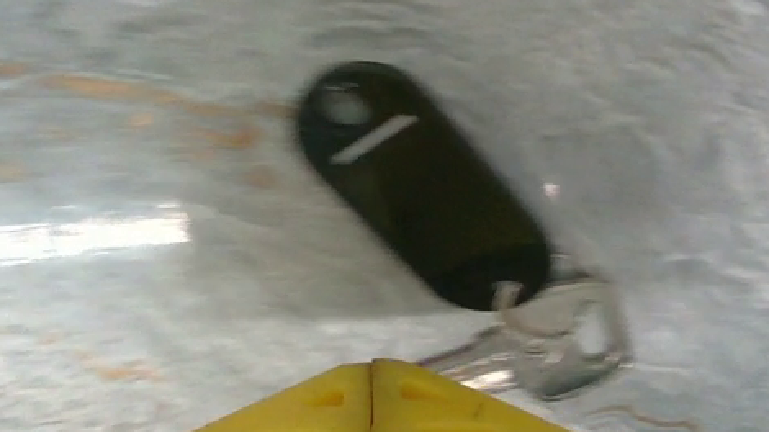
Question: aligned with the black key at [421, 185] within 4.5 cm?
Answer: yes

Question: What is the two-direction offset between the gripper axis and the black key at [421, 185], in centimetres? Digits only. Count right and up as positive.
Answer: [0.7, 2.6]

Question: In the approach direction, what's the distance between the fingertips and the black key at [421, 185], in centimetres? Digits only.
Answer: 1.7

